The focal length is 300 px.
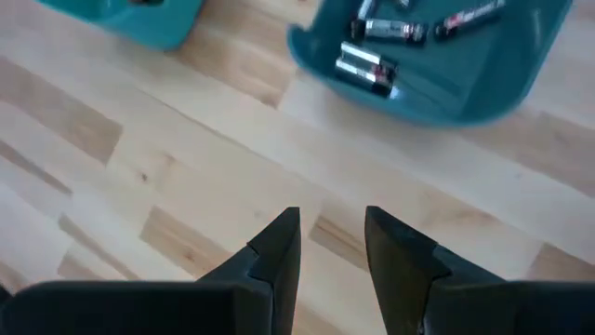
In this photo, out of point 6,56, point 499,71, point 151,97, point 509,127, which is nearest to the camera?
point 499,71

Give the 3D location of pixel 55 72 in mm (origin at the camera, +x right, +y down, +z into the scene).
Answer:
(-288, -116, 348)

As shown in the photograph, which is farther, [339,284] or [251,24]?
[251,24]

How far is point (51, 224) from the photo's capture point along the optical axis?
33.6 centimetres

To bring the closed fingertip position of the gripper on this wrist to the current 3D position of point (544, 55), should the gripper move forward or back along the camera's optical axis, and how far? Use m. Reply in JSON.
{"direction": "forward", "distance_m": 0.048}

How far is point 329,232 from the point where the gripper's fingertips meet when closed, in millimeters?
154

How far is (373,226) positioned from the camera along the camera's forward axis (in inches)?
3.85

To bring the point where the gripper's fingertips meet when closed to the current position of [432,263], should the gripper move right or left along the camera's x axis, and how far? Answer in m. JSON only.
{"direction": "right", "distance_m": 0.018}

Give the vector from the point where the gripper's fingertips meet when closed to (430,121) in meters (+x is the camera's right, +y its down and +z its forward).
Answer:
(0.063, -0.048, 0.065)

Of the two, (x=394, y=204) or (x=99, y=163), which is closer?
(x=394, y=204)

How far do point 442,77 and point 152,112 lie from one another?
10.89 inches

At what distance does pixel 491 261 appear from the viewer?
22.8 cm

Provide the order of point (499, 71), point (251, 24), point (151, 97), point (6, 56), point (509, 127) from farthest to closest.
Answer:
point (6, 56) → point (151, 97) → point (251, 24) → point (509, 127) → point (499, 71)

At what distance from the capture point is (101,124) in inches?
12.85

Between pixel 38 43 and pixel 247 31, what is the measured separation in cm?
27.1

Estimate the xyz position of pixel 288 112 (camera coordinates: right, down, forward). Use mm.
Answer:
(-13, -55, 275)

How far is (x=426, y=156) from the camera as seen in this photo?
0.24 m

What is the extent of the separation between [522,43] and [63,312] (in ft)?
0.80

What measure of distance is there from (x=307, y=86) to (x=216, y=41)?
0.11m

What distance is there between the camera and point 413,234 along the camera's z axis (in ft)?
0.27

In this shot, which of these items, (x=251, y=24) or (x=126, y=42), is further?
(x=126, y=42)

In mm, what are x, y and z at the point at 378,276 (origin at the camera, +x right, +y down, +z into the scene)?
(24, 32, 94)

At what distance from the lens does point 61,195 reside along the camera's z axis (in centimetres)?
33.5

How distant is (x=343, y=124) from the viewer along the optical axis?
0.26 meters

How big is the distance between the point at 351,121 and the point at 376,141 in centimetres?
2.7

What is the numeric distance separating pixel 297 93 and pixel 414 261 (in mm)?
224

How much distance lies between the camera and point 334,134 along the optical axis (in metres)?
0.26
